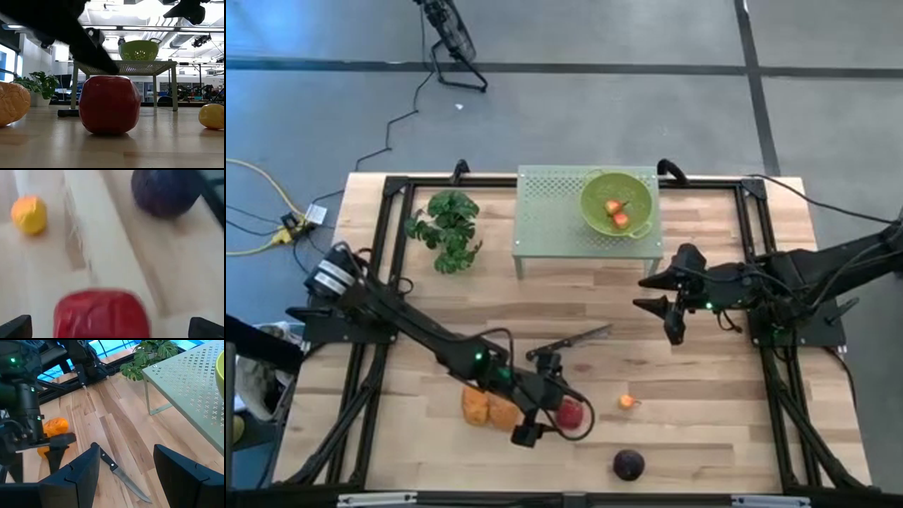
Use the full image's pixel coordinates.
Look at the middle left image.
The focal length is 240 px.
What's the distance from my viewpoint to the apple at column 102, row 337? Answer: 12.2 centimetres.
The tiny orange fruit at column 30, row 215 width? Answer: 2.9 centimetres.
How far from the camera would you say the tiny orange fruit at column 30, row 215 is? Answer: 19.3 centimetres.
